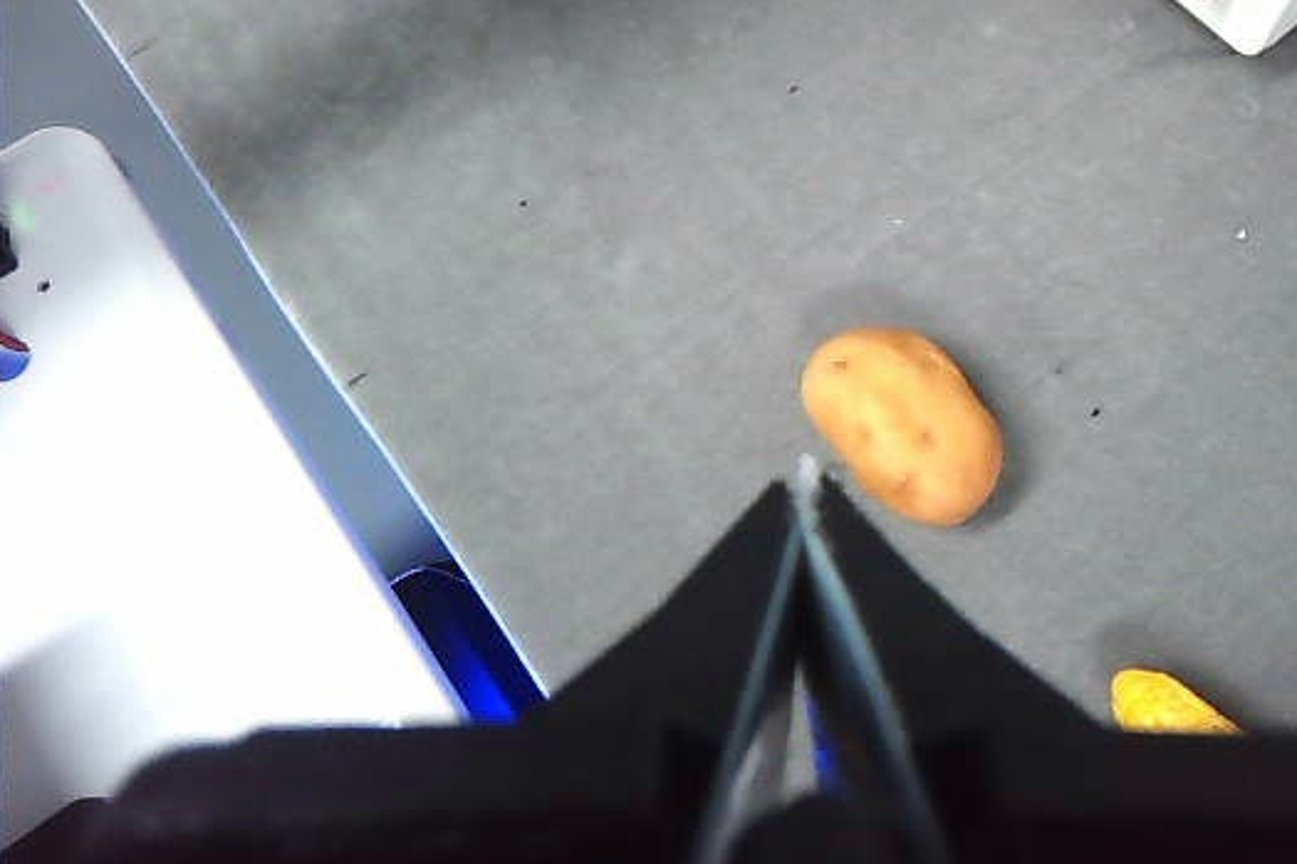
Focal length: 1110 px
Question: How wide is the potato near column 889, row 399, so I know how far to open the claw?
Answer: 5.8 centimeters

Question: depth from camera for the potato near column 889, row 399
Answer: 44.0 centimeters

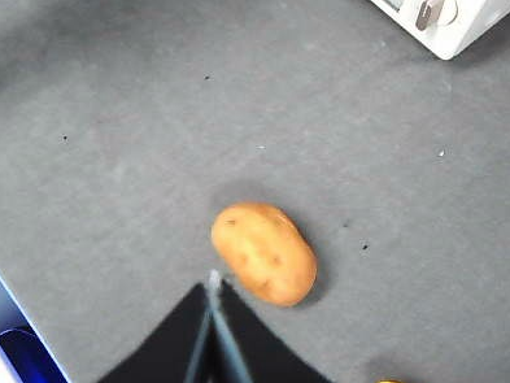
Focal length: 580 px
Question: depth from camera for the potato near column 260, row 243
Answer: 43.9 centimeters

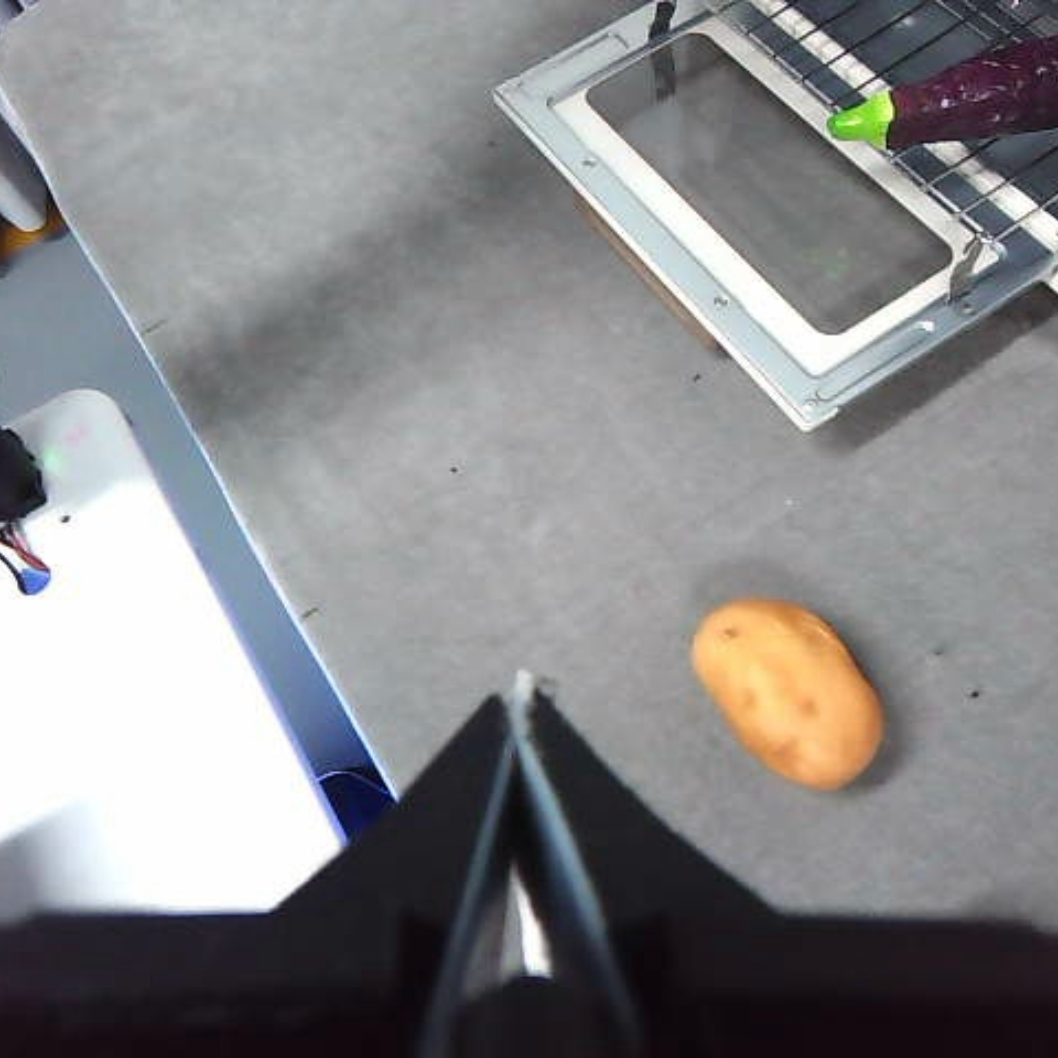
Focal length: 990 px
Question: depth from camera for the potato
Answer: 42.5 centimeters

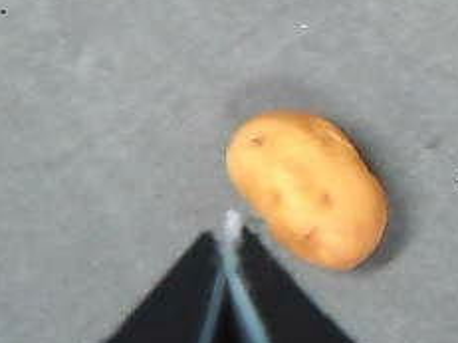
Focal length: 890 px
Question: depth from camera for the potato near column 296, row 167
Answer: 44.1 centimeters

